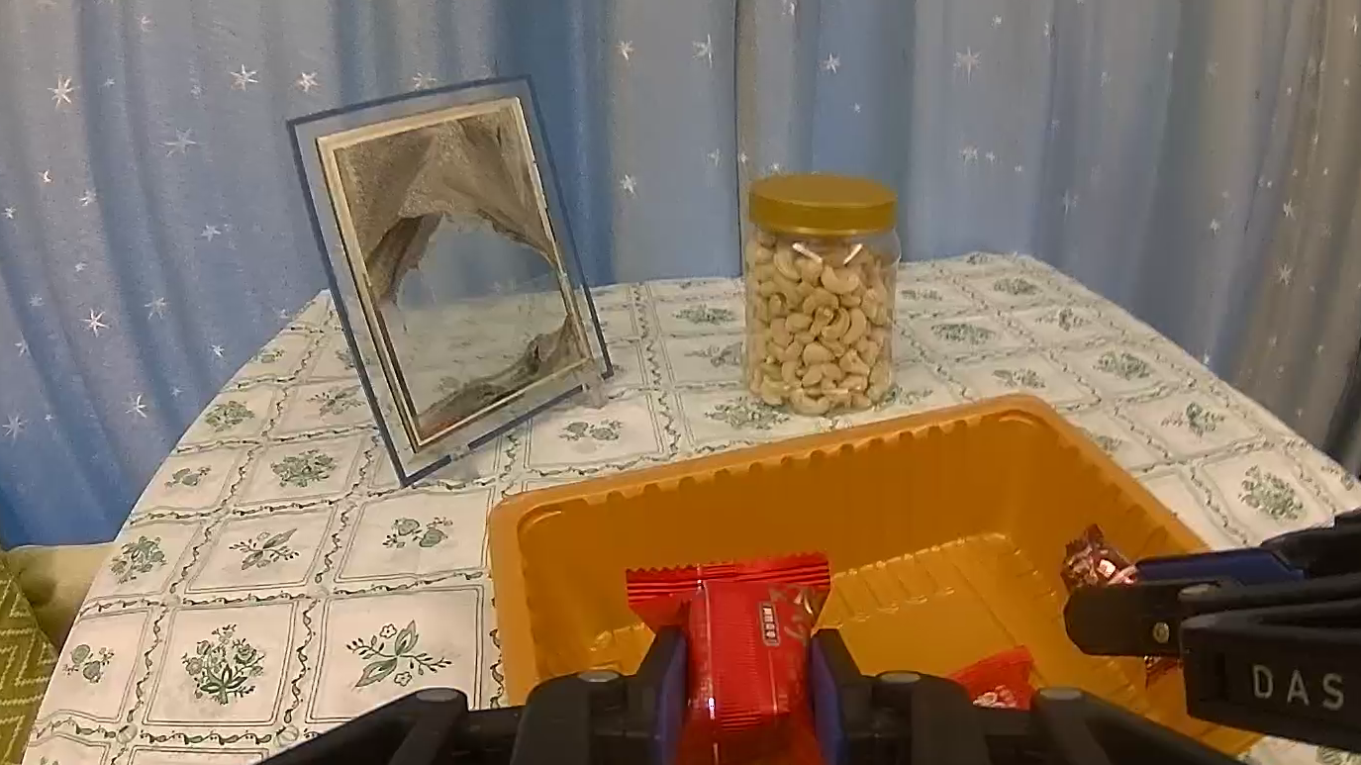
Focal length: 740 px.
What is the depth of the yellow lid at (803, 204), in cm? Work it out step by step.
Physical size ≈ 8.9 cm
Edges: (747, 204), (896, 204)
Size in pixels = 896 - 747 = 149 px
Depth = focal length · physical size / size in pixels = 740 · 8.9 / 149 = 44.2 cm
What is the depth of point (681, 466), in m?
0.312
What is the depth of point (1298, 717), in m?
0.095
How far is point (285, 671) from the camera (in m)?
0.285
